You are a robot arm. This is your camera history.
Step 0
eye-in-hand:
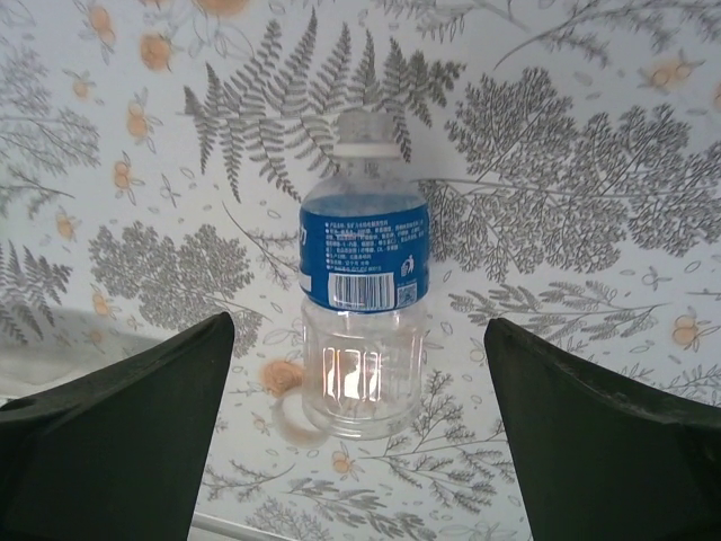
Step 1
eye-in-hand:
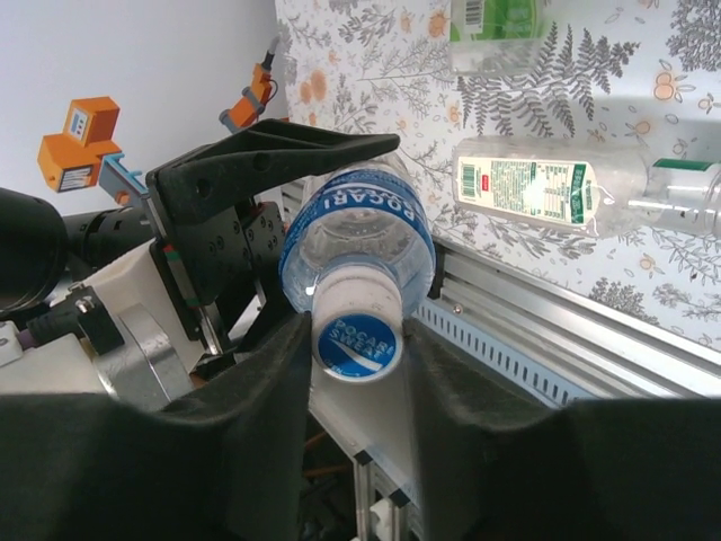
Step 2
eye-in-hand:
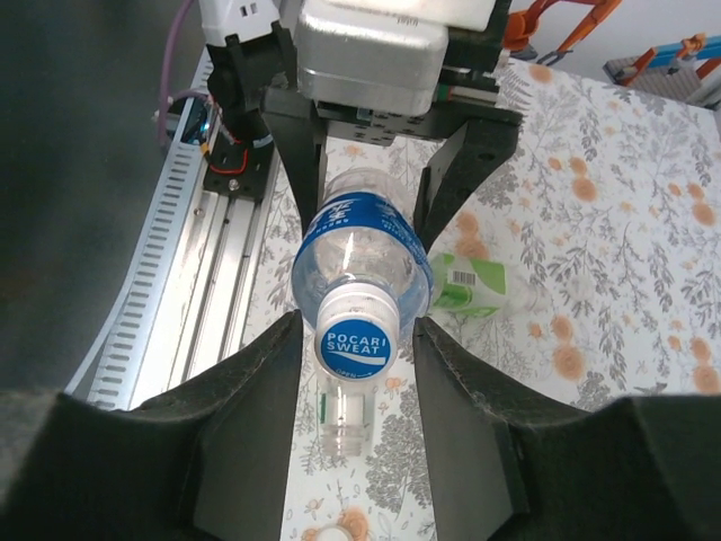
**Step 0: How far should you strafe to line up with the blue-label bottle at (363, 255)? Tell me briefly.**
Best guess: 2 mm to the right.

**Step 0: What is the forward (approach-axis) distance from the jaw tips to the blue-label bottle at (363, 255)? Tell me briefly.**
Looks like 47 mm.

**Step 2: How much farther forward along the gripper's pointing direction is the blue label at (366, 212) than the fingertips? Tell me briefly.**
Something like 59 mm.

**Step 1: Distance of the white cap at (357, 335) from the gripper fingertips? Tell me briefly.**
Looks like 15 mm.

